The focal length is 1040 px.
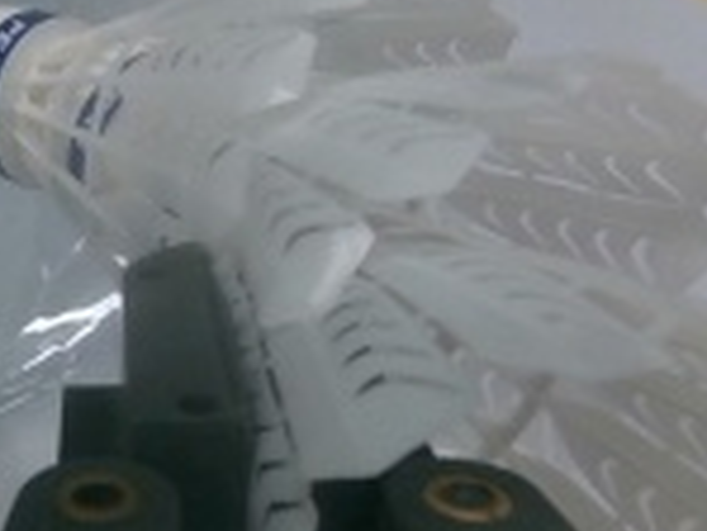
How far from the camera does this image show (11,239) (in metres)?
0.32

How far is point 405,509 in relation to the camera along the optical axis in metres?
0.07

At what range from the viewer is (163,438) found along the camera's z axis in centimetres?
7.5

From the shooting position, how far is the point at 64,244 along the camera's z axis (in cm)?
31.9
